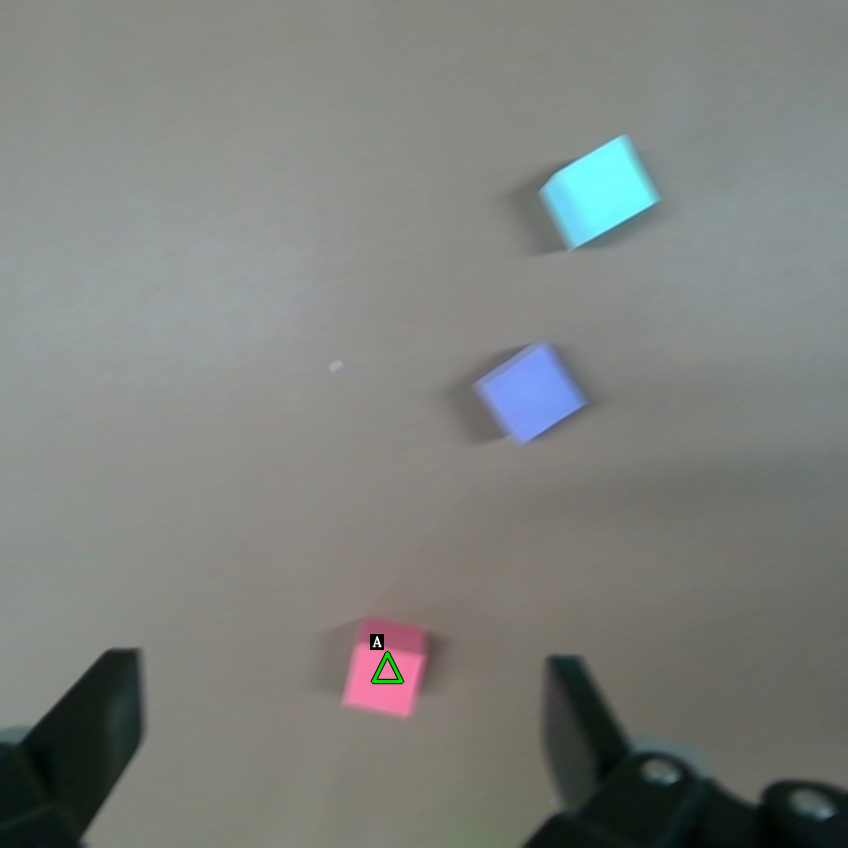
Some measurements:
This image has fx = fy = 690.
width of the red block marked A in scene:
6.3 centimetres
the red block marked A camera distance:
61.1 centimetres
